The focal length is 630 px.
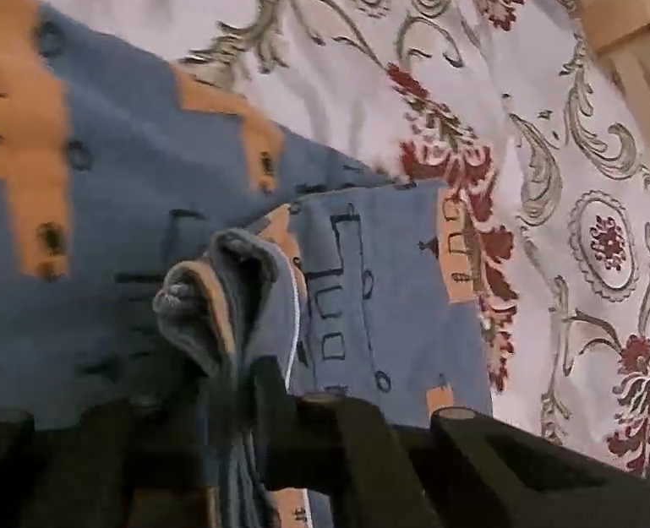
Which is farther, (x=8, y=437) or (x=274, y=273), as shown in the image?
(x=274, y=273)

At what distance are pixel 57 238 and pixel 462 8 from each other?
1.301 feet

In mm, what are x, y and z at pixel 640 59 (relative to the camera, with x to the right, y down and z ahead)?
(368, -222, 625)

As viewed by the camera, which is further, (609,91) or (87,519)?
(609,91)

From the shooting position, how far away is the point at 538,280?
0.422 metres

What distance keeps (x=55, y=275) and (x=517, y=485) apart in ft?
0.405

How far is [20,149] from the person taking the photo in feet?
0.477

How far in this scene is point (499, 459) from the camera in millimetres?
86

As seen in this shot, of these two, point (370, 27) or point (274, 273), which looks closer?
point (274, 273)

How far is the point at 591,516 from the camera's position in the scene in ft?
0.231

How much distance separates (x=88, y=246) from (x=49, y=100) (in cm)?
4.2

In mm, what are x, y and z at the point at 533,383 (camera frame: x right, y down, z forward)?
(134, 76, 380)

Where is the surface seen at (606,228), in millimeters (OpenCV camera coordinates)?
(225, -25, 464)

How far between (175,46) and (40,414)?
15.0 cm

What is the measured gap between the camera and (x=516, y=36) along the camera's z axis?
18.99 inches

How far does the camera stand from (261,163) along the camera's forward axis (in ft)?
0.724

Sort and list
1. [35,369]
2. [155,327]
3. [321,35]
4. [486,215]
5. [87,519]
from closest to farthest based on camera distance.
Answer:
1. [87,519]
2. [35,369]
3. [155,327]
4. [321,35]
5. [486,215]

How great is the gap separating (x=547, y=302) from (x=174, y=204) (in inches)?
12.18

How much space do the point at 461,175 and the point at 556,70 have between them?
0.673ft

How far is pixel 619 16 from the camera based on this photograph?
61.7 centimetres

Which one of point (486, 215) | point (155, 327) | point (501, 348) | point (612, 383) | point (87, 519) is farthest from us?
point (612, 383)

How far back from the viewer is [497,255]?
39.3 cm

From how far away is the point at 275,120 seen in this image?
25.3cm
